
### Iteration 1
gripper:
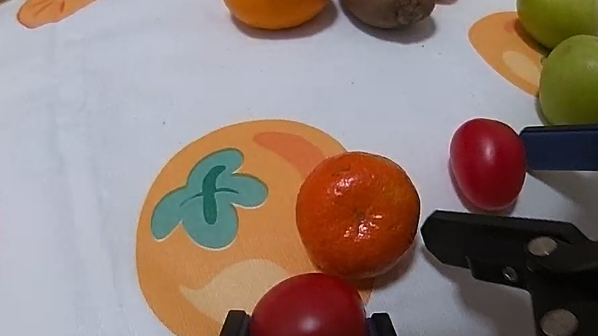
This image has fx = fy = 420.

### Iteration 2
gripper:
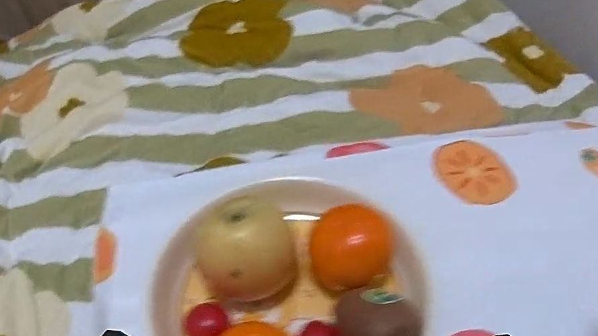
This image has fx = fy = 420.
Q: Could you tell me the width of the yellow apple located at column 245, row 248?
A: 0.069 metres
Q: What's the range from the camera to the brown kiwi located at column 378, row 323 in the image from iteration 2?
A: 0.236 metres
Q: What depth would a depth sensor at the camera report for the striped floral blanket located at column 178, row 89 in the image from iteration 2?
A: 0.760 metres
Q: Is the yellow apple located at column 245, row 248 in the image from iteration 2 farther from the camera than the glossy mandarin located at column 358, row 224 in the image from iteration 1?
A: Yep
